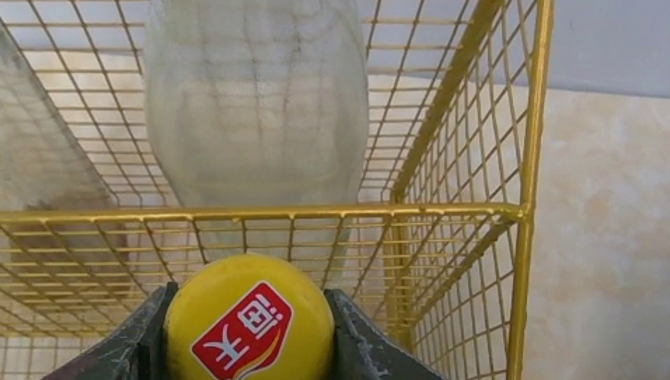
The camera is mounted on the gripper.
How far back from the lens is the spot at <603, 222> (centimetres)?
The depth is 38.3 centimeters.
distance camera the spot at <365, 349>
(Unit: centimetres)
The depth is 10.2 centimeters.
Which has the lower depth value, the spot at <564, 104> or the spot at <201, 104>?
The spot at <201, 104> is closest.
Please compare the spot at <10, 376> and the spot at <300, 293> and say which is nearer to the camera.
The spot at <300, 293>, it seems.
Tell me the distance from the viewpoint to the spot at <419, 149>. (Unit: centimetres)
Its depth is about 28.2 centimeters.
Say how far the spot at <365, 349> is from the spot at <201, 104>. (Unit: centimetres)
6.5 centimeters
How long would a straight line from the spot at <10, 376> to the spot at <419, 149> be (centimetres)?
About 25.4 centimeters, straight-line.
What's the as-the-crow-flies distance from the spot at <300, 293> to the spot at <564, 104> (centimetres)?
Around 34.5 centimeters, point to point.
